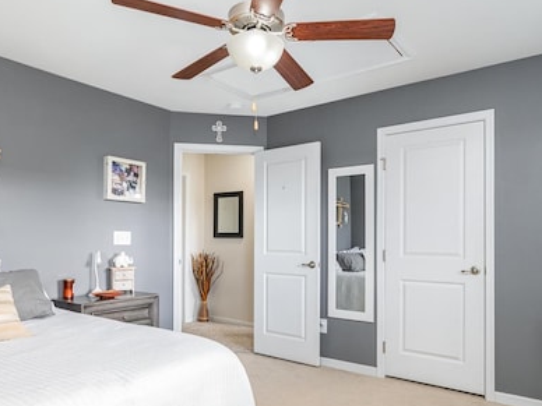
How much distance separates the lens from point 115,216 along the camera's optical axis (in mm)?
3647

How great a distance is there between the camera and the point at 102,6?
2.38 meters

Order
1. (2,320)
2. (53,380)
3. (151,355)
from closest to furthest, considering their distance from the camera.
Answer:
(53,380), (151,355), (2,320)

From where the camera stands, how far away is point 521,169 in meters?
2.92

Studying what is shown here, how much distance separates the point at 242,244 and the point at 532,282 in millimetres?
3573

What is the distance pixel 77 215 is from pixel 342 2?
8.26 ft

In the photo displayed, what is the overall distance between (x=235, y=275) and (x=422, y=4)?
413cm

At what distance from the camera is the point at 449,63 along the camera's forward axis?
305cm

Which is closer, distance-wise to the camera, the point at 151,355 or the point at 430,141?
the point at 151,355

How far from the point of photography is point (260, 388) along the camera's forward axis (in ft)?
10.3

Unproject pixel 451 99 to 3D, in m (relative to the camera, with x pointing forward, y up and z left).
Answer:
(3.26, 0.80, -1.41)

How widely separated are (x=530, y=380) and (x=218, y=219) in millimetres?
4144

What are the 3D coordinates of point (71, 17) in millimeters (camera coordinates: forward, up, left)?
(2502, 1059, 1141)

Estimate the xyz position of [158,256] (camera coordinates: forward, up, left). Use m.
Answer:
(3.97, -0.52, 1.07)

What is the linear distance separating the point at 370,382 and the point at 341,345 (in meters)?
0.47

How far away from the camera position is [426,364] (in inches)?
126

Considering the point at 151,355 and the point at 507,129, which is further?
the point at 507,129

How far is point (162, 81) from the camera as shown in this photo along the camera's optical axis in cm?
344

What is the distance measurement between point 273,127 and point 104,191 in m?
1.77

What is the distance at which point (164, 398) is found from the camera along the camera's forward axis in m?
1.47

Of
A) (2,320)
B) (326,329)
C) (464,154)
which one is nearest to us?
(2,320)

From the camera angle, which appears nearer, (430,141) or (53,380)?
(53,380)

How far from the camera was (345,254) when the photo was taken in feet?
12.2
